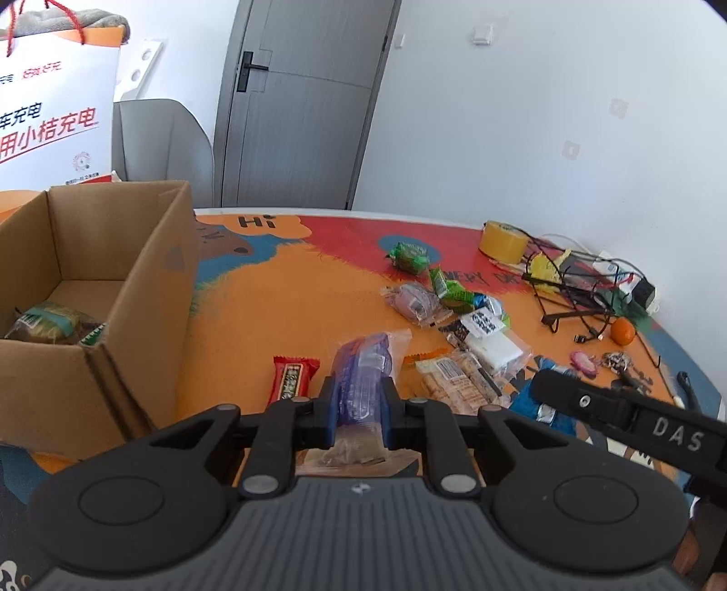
So how far away from us is the surface at (455,287) in this picture? Give it in centimetres. Reply in plain English. The surface at (455,287) sits about 34.6 centimeters away.
Depth of the surface at (242,376) from the viewer? Give it in centimetres. Reply in plain English. Roughly 22.8 centimeters from the viewpoint.
Depth to the surface at (431,76), please. Give it in centimetres. Reply in plain English. Roughly 124.1 centimeters from the viewpoint.
Straight-line distance, the surface at (419,281) to the surface at (431,76)? Give it in centimetres. Reply in plain English. About 132.4 centimeters.
Tell me which of the surface at (419,281) and the surface at (133,300) sits nearer to the lens. Reply in plain English. The surface at (133,300) is the nearer one.
Distance of the surface at (296,132) from the lens? Give it in centimetres. Reply in plain English. The depth is 168.6 centimeters.
Estimate how far from the lens the surface at (342,29) is. Give it in centimetres. Reply in plain English. It's 139.4 centimeters away.
